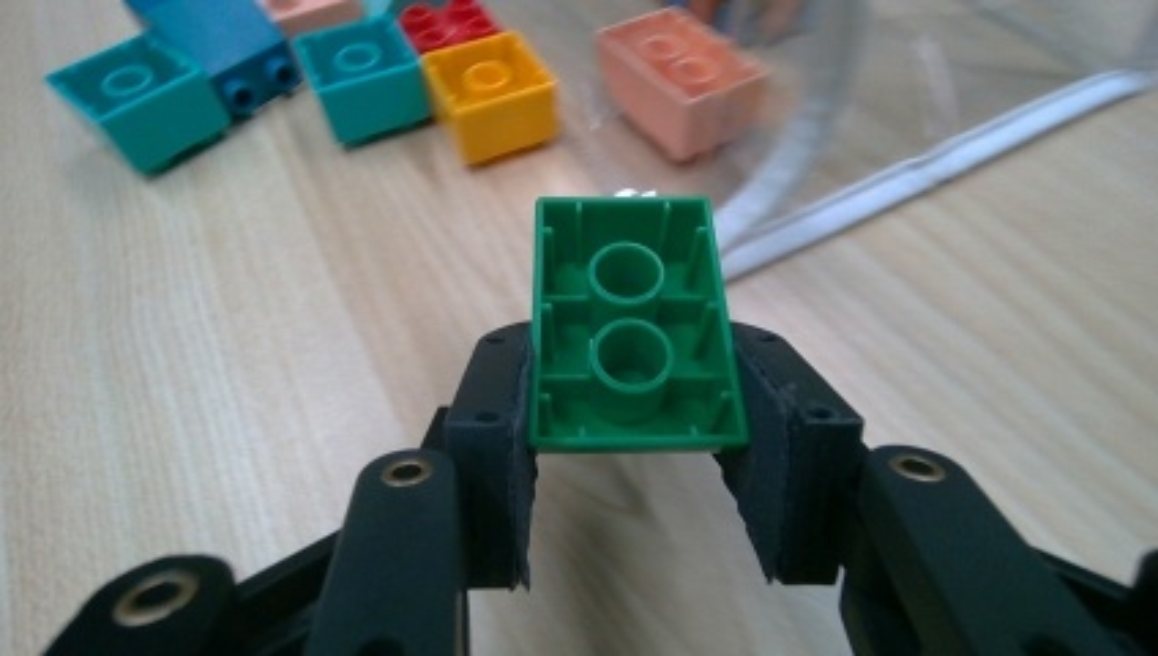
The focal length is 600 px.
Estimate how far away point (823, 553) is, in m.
0.074
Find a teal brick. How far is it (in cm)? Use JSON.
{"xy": [137, 88], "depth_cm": 17.0}
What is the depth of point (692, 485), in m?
0.131
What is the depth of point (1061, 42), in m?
0.228
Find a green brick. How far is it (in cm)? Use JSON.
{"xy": [632, 255], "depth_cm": 9.8}
